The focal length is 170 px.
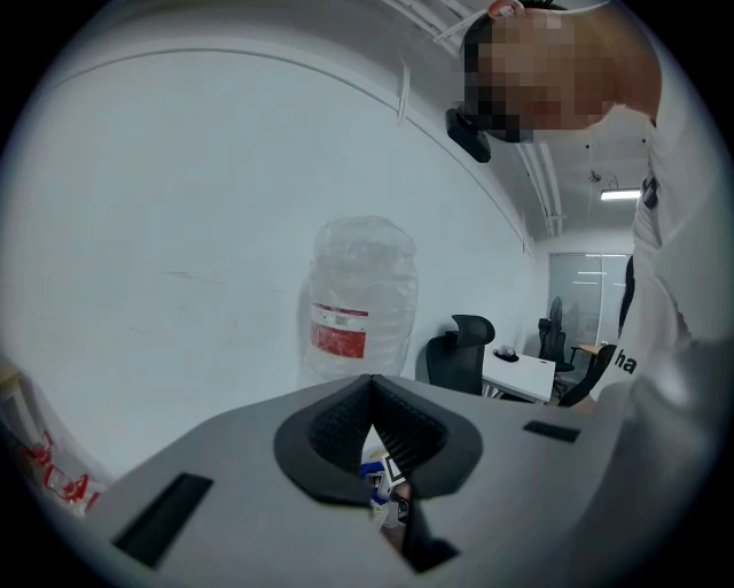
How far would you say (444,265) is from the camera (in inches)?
33.28

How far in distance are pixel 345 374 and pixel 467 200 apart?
1219 mm

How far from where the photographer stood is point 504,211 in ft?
4.642

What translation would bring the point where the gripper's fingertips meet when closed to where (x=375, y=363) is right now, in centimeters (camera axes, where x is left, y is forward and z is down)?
(-0.5, 22.7, 9.3)

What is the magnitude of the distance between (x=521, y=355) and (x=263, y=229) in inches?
81.55

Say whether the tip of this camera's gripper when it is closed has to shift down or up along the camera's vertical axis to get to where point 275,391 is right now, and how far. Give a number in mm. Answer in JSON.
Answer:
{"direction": "down", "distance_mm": 247}

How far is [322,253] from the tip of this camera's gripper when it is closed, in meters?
0.278

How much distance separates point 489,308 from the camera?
4.044 feet

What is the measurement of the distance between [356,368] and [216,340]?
0.381 m

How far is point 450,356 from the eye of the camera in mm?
779

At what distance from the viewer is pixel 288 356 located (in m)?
0.467

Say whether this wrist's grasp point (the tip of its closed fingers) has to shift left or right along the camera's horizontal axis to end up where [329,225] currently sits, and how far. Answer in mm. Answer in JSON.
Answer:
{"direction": "left", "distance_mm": 89}

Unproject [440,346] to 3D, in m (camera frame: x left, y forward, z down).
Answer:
(-0.338, 0.763, 0.258)

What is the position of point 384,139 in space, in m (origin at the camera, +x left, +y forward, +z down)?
(-0.066, 0.605, -0.659)

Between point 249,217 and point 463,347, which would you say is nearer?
point 249,217

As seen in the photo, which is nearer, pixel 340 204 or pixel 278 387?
pixel 278 387

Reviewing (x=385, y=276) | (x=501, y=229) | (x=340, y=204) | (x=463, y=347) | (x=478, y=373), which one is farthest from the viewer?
(x=501, y=229)

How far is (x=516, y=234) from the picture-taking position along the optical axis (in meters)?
1.706

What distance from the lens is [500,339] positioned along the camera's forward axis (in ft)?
4.905

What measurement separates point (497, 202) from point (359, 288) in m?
1.772

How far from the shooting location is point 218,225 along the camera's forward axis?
0.351 meters

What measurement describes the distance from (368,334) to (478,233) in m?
1.175

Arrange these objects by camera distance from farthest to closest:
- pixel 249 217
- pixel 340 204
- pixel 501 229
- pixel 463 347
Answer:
pixel 501 229, pixel 463 347, pixel 340 204, pixel 249 217

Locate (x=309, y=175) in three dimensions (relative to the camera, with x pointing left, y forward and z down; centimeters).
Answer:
(18.9, 46.6, -36.6)

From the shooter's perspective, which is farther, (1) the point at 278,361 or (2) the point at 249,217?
(1) the point at 278,361

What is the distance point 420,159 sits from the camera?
723mm

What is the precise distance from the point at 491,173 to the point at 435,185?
1.102 meters
